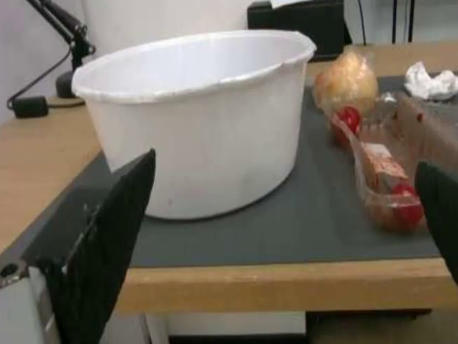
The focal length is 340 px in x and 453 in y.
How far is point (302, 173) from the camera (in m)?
0.357
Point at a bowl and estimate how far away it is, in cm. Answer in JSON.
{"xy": [203, 121], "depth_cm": 25.5}
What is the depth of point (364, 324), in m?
1.227
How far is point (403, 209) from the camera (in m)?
0.248
